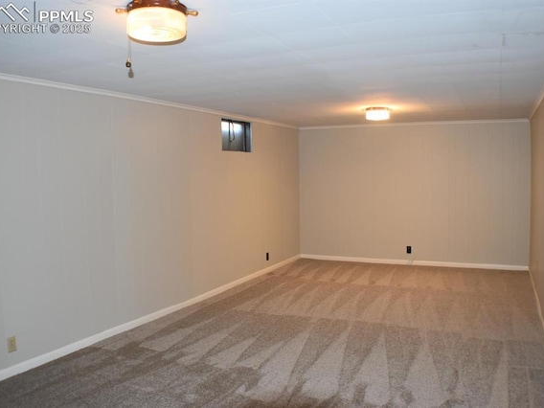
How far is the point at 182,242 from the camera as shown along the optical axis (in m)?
5.20

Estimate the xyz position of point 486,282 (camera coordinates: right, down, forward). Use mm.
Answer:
(2813, 1026, 6146)

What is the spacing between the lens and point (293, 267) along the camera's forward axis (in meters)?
7.26

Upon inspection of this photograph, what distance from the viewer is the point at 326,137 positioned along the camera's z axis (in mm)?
7842

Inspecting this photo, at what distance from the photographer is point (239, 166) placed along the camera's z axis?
626cm

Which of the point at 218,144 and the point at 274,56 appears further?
the point at 218,144

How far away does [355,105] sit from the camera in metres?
5.31

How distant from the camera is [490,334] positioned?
4.19 meters

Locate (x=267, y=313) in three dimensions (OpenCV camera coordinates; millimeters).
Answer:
(-45, 1153, 4958)

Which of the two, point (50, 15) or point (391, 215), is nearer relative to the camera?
point (50, 15)

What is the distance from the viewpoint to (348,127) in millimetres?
7672

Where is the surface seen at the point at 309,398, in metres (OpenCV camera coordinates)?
(0.25, 1.28, 3.09)

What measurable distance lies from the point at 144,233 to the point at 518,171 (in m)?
5.30

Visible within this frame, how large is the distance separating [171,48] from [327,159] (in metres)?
5.29

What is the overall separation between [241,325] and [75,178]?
6.68 ft

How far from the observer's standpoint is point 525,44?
2.72 metres

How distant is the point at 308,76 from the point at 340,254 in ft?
15.5

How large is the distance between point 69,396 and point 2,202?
145 cm

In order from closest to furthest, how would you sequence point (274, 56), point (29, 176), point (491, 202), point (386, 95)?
1. point (274, 56)
2. point (29, 176)
3. point (386, 95)
4. point (491, 202)

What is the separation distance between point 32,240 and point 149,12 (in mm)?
2383

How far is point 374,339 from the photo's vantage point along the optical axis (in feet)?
13.6

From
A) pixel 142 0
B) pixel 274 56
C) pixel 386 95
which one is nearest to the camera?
pixel 142 0
